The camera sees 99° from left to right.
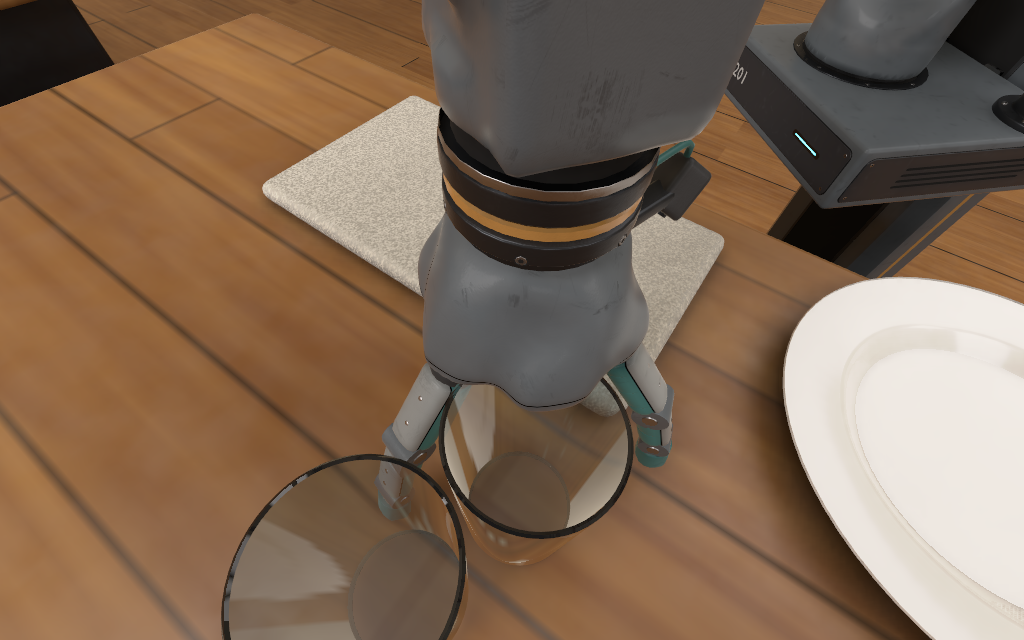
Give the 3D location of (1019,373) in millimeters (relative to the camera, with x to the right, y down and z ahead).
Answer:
(365, 38, 314)

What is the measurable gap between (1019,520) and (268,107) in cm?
70.2

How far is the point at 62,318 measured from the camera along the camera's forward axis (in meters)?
0.316

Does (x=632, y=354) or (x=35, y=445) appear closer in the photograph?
(x=632, y=354)

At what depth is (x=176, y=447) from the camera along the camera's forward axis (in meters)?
0.267

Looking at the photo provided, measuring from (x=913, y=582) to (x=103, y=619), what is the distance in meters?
0.409

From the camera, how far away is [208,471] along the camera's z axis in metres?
0.260

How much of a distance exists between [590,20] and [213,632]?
29.7 centimetres

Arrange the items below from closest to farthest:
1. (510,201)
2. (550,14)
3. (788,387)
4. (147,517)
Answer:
(550,14)
(510,201)
(147,517)
(788,387)

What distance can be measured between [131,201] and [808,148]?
0.712 metres

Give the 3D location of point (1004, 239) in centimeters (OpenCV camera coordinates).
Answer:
(190.1, -31.1, 168.9)

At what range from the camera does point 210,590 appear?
0.743 feet

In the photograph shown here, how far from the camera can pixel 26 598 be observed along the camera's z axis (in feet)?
0.726

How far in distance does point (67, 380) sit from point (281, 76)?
400mm

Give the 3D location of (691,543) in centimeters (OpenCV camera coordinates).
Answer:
(10.2, 12.7, 24.8)

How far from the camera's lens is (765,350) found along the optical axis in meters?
0.325

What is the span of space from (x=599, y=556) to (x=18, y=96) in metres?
1.014

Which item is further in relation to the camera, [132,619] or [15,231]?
[15,231]

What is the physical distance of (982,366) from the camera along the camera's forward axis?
1.045 feet

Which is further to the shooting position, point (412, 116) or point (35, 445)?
point (412, 116)

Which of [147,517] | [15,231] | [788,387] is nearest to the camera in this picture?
[147,517]

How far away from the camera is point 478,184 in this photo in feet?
0.340

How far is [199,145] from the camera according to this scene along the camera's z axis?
0.436m
